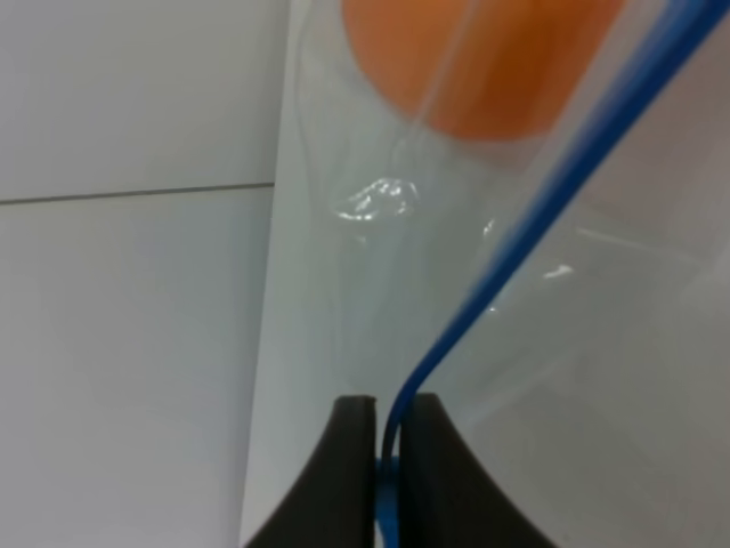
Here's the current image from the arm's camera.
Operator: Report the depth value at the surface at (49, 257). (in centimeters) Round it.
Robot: About 42 cm
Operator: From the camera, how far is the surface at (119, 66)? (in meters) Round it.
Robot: About 0.33 m
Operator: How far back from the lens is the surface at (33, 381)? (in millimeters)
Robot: About 461 mm
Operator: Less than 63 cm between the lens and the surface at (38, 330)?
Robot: Yes
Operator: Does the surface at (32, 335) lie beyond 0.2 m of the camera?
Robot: Yes
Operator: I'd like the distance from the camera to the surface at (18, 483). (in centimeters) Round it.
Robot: About 50 cm
